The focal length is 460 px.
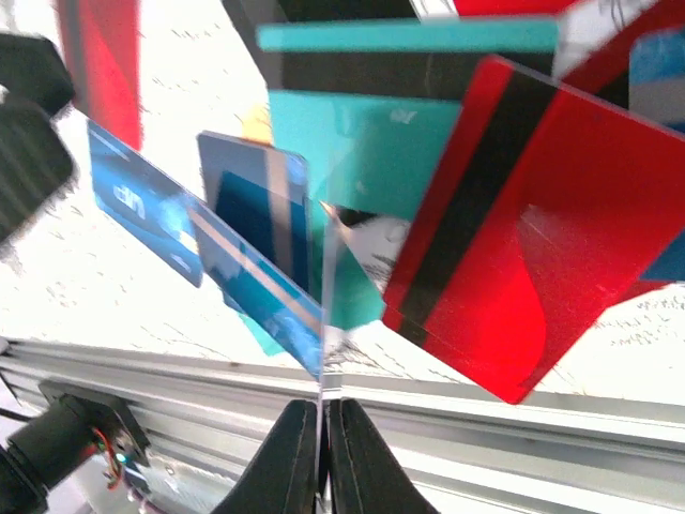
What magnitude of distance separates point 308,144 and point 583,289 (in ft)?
0.296

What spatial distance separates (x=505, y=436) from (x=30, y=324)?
465mm

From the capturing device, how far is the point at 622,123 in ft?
0.325

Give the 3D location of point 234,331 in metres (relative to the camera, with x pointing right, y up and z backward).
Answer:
(-0.054, -0.038, -0.230)

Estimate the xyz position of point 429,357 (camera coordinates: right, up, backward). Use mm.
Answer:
(31, -35, -163)

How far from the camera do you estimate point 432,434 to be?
18.2 cm

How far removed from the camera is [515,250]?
12.5cm

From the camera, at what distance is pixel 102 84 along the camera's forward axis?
0.645 feet

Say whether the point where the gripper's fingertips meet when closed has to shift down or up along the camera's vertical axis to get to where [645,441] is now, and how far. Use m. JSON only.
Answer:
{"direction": "down", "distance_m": 0.018}

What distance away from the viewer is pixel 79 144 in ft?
0.754

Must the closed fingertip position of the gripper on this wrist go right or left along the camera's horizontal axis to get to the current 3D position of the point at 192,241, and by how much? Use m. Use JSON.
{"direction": "left", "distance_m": 0.068}

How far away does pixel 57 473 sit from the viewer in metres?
0.387

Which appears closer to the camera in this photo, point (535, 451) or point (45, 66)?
point (45, 66)

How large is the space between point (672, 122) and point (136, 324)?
29.4 centimetres

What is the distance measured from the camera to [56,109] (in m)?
0.110

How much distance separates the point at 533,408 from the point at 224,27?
6.22 inches

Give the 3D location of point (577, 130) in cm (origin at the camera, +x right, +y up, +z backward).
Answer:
(5.2, 2.8, -10.4)

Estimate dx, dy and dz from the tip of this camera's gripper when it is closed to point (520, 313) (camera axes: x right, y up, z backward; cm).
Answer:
(5.3, 1.9, -3.9)

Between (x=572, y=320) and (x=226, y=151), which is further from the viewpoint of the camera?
(x=226, y=151)

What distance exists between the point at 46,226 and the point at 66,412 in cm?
20.3

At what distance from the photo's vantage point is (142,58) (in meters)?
0.175

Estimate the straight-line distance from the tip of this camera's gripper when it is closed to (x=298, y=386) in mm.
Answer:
134

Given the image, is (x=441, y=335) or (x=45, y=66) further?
(x=441, y=335)

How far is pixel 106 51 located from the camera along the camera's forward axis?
0.185m

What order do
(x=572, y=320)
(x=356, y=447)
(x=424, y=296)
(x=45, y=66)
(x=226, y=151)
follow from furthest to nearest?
1. (x=226, y=151)
2. (x=424, y=296)
3. (x=572, y=320)
4. (x=45, y=66)
5. (x=356, y=447)

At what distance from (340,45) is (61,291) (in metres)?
0.323

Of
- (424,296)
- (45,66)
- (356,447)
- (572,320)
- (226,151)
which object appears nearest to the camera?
(356,447)
